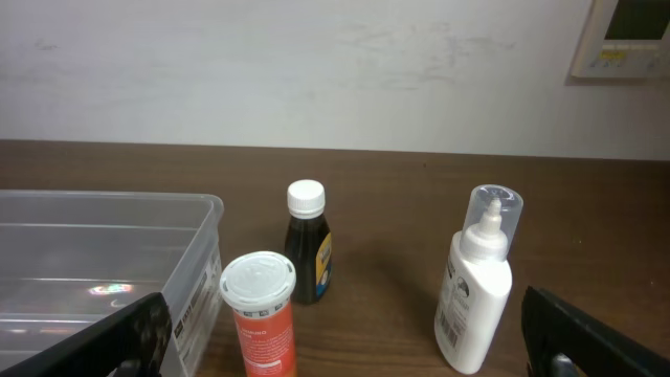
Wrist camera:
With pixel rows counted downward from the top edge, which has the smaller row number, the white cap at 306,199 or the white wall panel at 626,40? the white wall panel
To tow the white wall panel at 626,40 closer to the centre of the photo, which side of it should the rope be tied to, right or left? left
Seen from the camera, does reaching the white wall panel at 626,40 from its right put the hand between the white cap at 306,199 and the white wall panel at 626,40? no
